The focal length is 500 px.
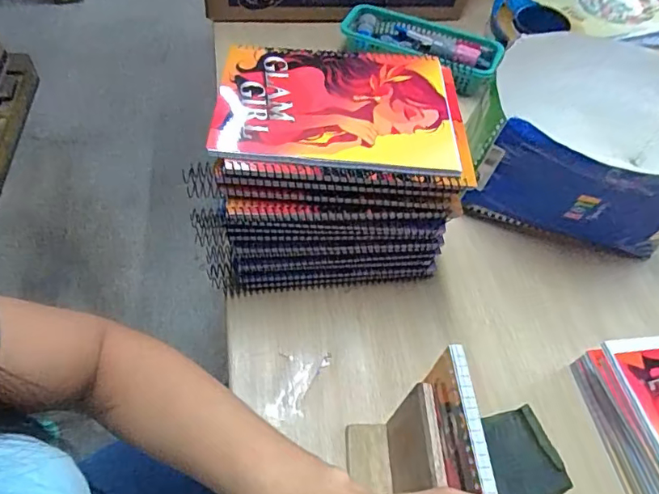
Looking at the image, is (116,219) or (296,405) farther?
(116,219)

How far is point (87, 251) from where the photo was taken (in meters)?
1.672

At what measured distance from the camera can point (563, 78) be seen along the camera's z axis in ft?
2.028

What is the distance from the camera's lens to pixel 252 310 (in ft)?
1.604

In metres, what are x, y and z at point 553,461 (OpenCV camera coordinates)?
(0.176, 0.169, 0.416)

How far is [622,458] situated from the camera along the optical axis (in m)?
0.432

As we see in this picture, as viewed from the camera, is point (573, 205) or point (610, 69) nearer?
point (573, 205)

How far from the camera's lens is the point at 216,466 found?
28.2cm

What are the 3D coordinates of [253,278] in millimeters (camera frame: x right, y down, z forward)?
(-76, 30, 485)

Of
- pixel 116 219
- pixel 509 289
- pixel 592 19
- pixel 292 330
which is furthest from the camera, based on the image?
pixel 116 219

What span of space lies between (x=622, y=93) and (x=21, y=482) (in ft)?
2.270

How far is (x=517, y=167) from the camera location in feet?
1.679

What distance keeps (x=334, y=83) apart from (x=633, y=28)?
0.713 meters

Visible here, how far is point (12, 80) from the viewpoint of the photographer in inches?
76.32

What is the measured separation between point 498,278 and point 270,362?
0.263 m

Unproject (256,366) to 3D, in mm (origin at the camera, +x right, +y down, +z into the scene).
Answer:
(-68, 109, 455)

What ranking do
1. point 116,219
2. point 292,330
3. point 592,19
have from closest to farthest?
point 292,330
point 592,19
point 116,219

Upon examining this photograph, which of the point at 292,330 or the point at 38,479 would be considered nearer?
the point at 38,479

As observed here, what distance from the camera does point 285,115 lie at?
0.403m

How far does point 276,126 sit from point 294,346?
0.207 metres

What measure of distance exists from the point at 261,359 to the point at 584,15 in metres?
0.834

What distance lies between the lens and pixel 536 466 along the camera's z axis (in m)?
0.412

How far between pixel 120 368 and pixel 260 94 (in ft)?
0.804
